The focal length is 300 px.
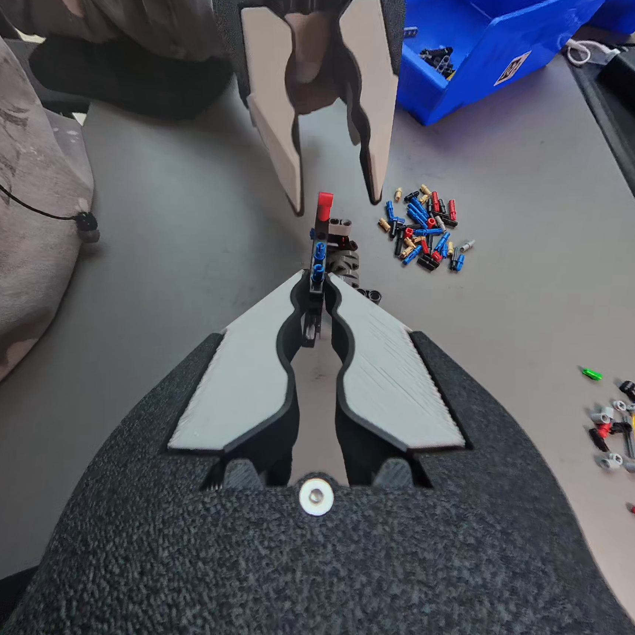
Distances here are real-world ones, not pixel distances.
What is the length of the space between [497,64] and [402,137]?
11.7 centimetres

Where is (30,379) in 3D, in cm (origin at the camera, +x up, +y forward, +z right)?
(-3.8, 18.9, -17.9)

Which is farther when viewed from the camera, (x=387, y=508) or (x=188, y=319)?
(x=188, y=319)

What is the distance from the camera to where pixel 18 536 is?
0.541ft

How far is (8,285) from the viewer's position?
0.562 feet

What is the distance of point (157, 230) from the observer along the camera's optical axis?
0.234m

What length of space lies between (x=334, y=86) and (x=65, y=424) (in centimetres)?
27.7

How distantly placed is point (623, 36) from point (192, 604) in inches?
33.15

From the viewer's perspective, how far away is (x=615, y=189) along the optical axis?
0.336 metres

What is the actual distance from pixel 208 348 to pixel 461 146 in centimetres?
36.0

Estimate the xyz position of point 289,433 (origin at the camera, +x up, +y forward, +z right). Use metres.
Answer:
(-0.028, 0.074, -0.007)

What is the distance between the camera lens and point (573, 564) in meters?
0.049

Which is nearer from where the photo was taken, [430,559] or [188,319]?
[430,559]

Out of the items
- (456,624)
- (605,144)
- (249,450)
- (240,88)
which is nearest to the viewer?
(456,624)

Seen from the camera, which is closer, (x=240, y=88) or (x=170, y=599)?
(x=170, y=599)

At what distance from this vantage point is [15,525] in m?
0.166

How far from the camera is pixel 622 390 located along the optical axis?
249 millimetres

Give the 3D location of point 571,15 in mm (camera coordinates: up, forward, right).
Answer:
(324, 304, 271)

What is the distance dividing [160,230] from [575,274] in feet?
1.237

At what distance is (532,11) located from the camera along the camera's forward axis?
9.45 inches

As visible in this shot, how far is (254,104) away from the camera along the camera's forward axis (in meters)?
0.152

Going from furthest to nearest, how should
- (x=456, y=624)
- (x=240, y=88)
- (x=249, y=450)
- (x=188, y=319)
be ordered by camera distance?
(x=188, y=319)
(x=240, y=88)
(x=249, y=450)
(x=456, y=624)
